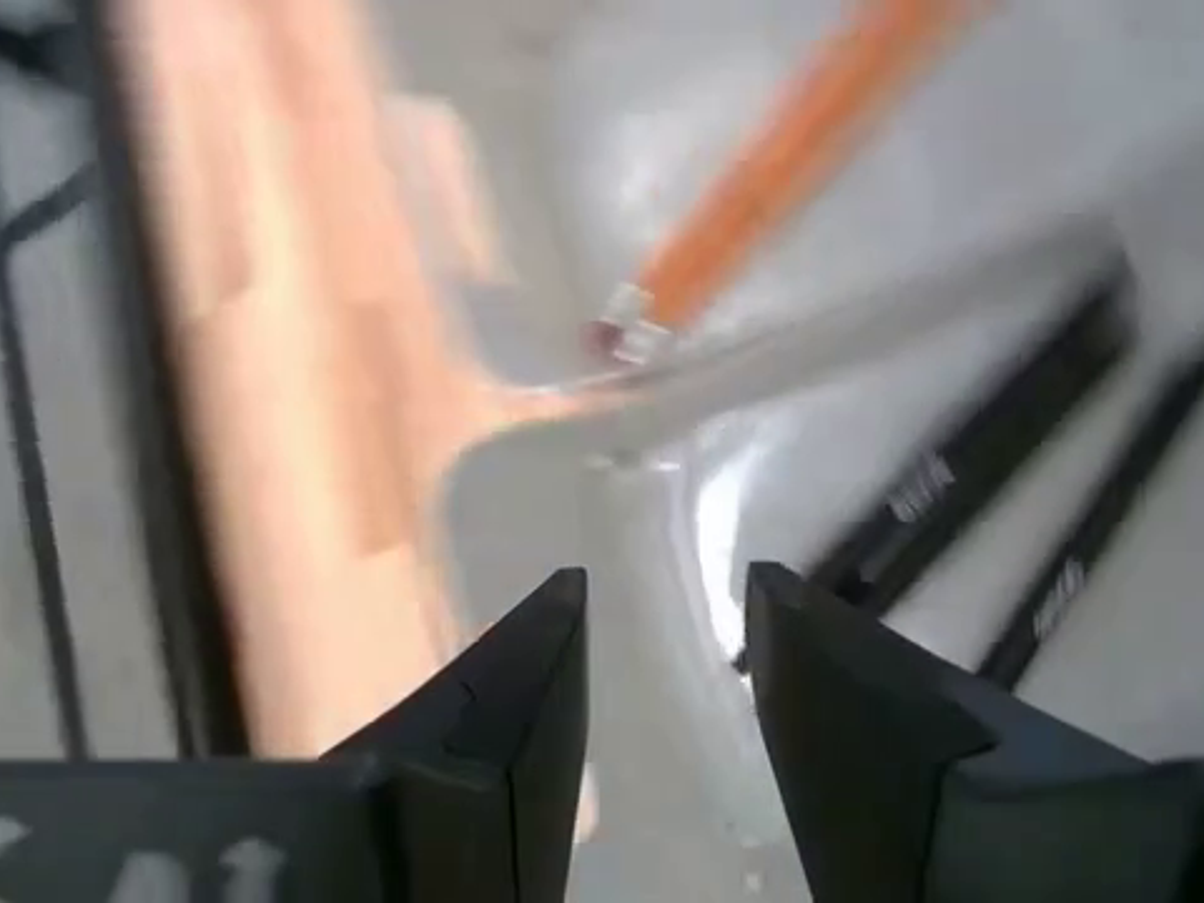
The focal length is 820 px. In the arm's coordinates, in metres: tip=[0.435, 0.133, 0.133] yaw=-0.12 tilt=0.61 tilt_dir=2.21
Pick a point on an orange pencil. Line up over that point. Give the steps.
Orange pencil: pixel (866, 63)
Going straight down, the gripper lands at: (826, 561)
Error right in the picture ≈ 0.015 m
Error up in the picture ≈ 0.136 m
Picture right, in the arm's axes = (cos(yaw), sin(yaw)) = (cos(-0.12), sin(-0.12)) = (0.993, -0.120)
Picture up, in the arm's axes = (-sin(yaw), cos(yaw)) = (0.120, 0.993)
Move = error right · picture right + error up · picture up = 0.015 · (0.993, -0.120) + 0.136 · (0.120, 0.993) = (0.031, 0.133) m
New position = tip + move = (0.435, 0.133) + (0.031, 0.133) = (0.466, 0.266) m
Distance to move = √(0.031² + 0.133²) = 0.137 m
Lined up to begin with (within 0.02 m)? 0.137 ≥ 0.02, so no
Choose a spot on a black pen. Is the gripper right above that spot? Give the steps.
Black pen: pixel (1190, 377)
Going straight down, the gripper lands at: (826, 561)
Error right in the picture ≈ 0.085 m
Error up in the picture ≈ 0.045 m
Picture right, in the arm's axes = (cos(yaw), sin(yaw)) = (cos(-0.12), sin(-0.12)) = (0.993, -0.120)
Picture up, in the arm's axes = (-sin(yaw), cos(yaw)) = (0.120, 0.993)
Move = error right · picture right + error up · picture up = 0.085 · (0.993, -0.120) + 0.045 · (0.120, 0.993) = (0.090, 0.034) m
New position = tip + move = (0.435, 0.133) + (0.090, 0.034) = (0.525, 0.167) m
Distance to move = √(0.090² + 0.034²) = 0.096 m
Lined up (within 0.02 m)? 0.096 ≥ 0.02, so no
